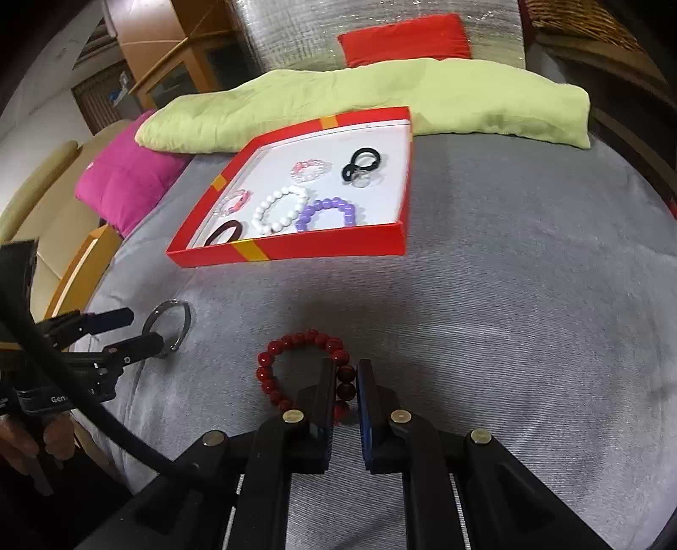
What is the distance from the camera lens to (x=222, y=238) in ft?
0.860

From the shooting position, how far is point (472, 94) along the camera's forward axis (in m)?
0.248

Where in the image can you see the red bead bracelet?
(292, 363)

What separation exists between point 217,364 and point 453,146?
34.8cm

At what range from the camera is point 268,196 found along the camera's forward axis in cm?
26.7

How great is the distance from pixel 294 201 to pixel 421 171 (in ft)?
0.450

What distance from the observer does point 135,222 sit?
1.352 feet

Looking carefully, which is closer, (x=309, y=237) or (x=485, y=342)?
(x=485, y=342)

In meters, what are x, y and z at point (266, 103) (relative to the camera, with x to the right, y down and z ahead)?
(-0.130, -0.330, 0.334)

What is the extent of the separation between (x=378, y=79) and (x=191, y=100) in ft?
1.382

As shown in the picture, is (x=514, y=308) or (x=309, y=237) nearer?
(x=514, y=308)

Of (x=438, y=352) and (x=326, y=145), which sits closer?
(x=438, y=352)

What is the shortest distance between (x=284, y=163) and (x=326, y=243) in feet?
0.686

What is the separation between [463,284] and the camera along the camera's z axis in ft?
0.516

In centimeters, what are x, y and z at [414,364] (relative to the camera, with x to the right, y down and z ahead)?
(3.9, 3.6, 13.7)

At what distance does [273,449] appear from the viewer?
0.197 feet

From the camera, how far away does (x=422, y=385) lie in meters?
0.129

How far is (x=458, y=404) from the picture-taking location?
0.387ft
